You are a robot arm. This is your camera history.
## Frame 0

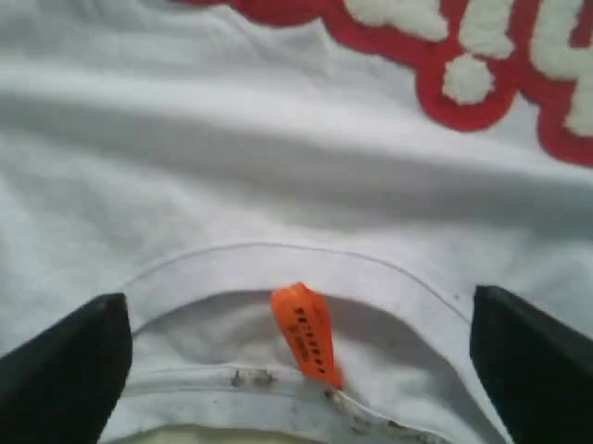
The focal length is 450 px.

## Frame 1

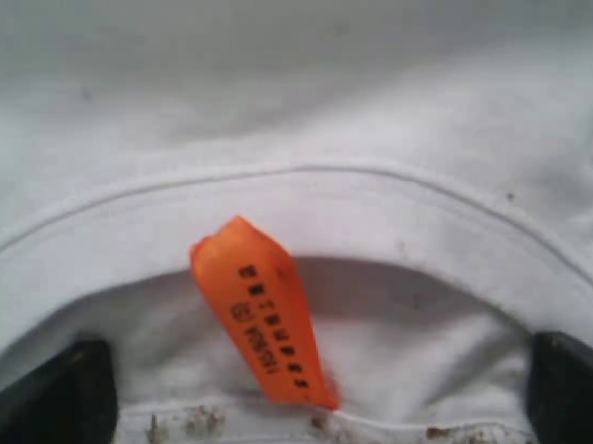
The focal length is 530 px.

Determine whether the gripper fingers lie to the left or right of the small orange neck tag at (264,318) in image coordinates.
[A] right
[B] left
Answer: A
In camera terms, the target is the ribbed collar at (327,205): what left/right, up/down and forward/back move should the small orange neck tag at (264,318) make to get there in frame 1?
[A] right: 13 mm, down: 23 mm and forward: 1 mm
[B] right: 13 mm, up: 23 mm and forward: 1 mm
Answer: B
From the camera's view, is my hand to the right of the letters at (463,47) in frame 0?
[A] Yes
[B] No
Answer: B
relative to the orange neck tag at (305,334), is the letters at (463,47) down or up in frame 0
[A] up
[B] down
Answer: A
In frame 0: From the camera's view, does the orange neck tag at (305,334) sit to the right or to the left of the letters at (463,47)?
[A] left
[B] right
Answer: A
